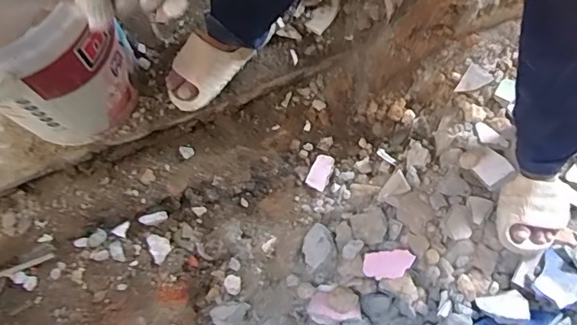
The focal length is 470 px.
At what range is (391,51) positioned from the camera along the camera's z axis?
1.007 metres

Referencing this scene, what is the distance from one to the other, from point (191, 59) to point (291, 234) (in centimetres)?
43.0

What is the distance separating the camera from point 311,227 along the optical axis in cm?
102.8

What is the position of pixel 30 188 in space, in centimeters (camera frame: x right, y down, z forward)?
(-55.0, 5.5, 100.8)

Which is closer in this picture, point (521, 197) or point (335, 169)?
point (521, 197)

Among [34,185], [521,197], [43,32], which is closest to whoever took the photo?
[43,32]

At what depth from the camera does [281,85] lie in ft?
3.512

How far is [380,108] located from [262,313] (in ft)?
1.727

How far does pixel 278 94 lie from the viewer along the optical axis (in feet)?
3.531

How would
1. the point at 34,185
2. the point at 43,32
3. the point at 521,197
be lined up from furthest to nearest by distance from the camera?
the point at 34,185 → the point at 521,197 → the point at 43,32

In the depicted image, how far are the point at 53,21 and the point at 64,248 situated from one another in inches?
22.42

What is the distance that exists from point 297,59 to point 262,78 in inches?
3.33

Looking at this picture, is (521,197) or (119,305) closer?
(521,197)

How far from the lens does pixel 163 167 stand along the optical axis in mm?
1075

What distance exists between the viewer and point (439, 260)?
0.950 m

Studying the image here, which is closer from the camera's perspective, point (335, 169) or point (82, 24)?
point (82, 24)

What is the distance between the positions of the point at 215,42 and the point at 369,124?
387 millimetres

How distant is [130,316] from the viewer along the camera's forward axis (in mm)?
1032

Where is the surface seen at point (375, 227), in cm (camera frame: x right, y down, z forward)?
(17.5, 13.2, 95.1)

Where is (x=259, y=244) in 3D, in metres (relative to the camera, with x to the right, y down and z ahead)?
(-0.064, 0.183, 1.051)

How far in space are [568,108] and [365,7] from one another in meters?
0.427

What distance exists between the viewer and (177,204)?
3.590ft

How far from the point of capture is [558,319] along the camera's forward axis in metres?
0.866
